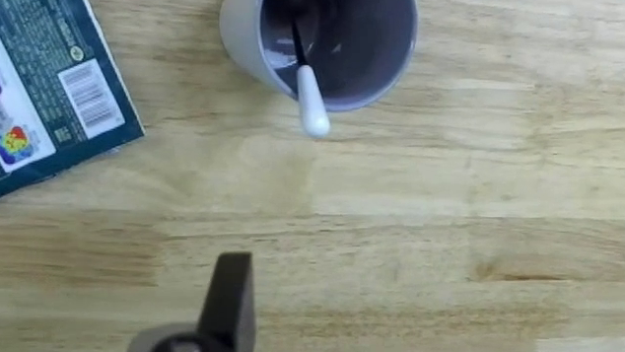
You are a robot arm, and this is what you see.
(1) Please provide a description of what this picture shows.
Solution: The picture shows a light wooden surface viewed from above, with a pale mug containing a white-handled utensil at the top, a dark green printed package at the left, and part of a dark gripper at the bottom.
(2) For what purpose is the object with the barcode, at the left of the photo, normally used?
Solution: It appears to be printed product packaging, which is normally used to hold and label goods for sale.
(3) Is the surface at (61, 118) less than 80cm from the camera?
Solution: Yep
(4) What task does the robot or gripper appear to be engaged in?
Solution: The gripper appears to be positioned over a tabletop, possibly to handle the items on it, although no specific task is evident.
